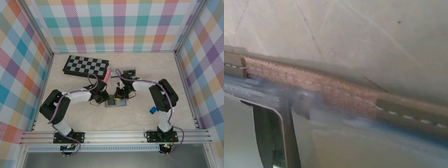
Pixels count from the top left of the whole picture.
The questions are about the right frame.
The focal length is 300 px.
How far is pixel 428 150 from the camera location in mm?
65

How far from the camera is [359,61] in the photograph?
0.232ft

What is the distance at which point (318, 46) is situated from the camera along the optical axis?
0.074 metres

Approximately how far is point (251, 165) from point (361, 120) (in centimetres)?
4.6

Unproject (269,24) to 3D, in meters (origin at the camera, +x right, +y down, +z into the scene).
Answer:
(-0.018, -0.016, 0.079)

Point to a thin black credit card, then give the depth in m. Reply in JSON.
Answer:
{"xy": [275, 149], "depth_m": 0.088}

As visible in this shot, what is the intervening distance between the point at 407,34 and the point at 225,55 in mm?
56

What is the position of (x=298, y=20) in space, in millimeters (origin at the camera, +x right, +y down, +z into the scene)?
(-9, -15, 74)

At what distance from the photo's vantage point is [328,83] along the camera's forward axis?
0.076m

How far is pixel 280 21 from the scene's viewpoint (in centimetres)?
7.7

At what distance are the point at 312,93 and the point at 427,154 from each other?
0.102 feet

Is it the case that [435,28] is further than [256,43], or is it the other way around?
[256,43]

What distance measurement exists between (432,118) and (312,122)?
28 millimetres

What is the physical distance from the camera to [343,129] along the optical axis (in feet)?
0.239

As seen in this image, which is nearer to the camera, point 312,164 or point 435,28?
point 435,28

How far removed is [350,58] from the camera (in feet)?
0.234

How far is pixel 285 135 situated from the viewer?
0.084m
